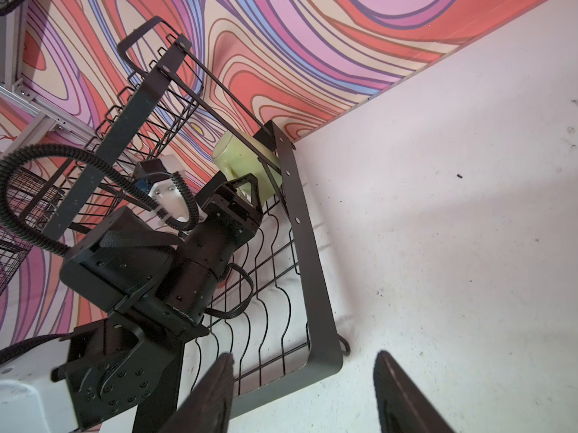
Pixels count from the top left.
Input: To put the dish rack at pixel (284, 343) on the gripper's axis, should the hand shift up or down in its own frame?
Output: You'd move down.
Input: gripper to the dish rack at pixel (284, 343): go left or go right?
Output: Left!
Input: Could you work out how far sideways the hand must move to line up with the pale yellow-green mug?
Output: Close to 92 mm to the left.
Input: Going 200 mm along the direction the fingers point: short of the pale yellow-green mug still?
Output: Yes
